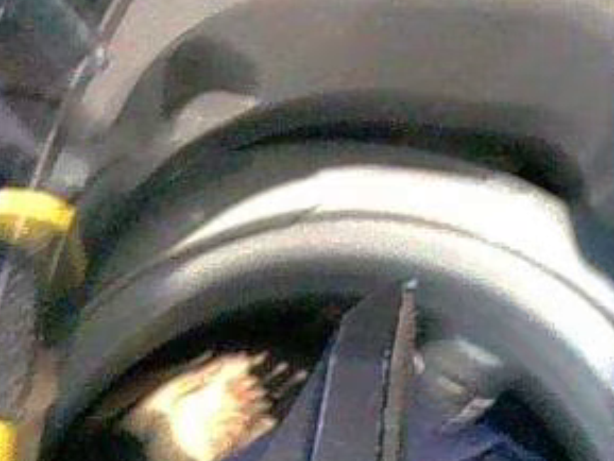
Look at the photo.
Q: I want to know how far point (549, 296) is from the camera. (Unit: cm) Round it. Digits only.
A: 48
Q: ok so point (79, 96) and point (37, 377), which one is further away from the camera in this shot
A: point (79, 96)
Q: checking depth order, point (151, 266) or point (364, 430) nearer the camera?
A: point (364, 430)
Q: What's the depth to point (317, 22)? (Unit: cm) Round it. Digits only.
A: 45
Q: Find the depth of point (559, 13). (Unit: cm) Round it. Digits only.
A: 45
Q: How much distance lies between point (37, 377) and point (549, 296), point to point? (Unit: cm) Round it. Digits only.
A: 28
Q: How far apart, point to point, are point (151, 266) and point (79, 96)? (Unit: cm) Round it. Digits only.
A: 12
Q: what is distance between point (559, 13) and point (317, 22)
(Unit: cm) Round it. Digits only.
A: 13
